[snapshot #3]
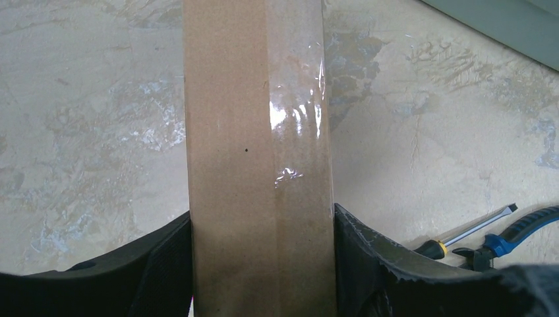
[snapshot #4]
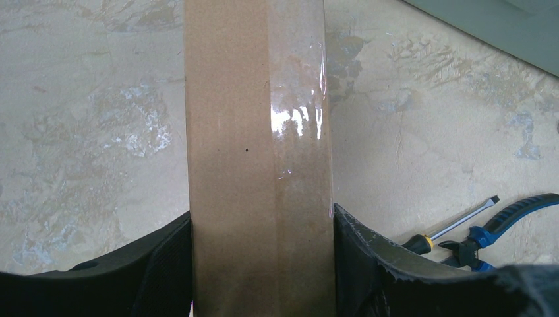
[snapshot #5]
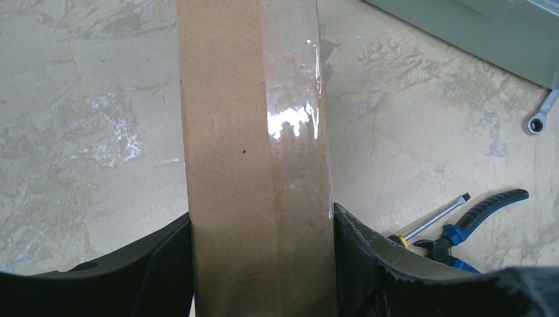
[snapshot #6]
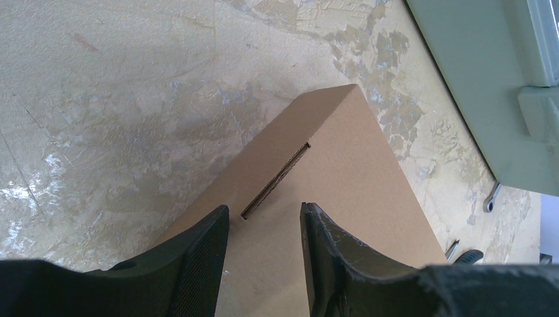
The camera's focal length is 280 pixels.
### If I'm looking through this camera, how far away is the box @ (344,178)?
Depth: 19.0 cm.

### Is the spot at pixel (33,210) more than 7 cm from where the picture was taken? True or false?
True.

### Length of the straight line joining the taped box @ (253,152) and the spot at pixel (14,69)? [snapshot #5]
Around 31.6 cm.

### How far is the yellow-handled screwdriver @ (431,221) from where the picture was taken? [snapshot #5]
It's roughly 31.6 cm from the lens.

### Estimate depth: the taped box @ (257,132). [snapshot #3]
Looks like 11.3 cm.

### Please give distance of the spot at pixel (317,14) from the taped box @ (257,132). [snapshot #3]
It's about 5.7 cm.

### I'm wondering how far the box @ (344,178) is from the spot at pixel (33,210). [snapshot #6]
Approximately 18.0 cm.

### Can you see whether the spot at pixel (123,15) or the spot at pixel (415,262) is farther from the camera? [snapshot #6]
The spot at pixel (415,262), by depth.

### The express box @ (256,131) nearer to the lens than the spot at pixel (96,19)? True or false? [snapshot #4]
True.

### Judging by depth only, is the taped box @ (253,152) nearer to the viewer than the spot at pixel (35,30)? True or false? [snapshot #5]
True.

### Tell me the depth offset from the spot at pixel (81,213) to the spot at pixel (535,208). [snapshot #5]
5.4 cm farther.

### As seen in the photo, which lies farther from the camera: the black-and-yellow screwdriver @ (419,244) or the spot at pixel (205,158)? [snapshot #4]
The black-and-yellow screwdriver @ (419,244) is the more distant one.

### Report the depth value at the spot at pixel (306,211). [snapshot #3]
About 11.4 cm from the camera.

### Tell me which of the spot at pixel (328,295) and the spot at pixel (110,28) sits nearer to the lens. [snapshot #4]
The spot at pixel (328,295) is closer.

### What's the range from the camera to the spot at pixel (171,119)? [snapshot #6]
Roughly 18.7 cm.

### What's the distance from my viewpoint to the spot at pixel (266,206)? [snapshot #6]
Approximately 15.9 cm.

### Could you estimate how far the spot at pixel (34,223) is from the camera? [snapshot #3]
Roughly 29.0 cm.

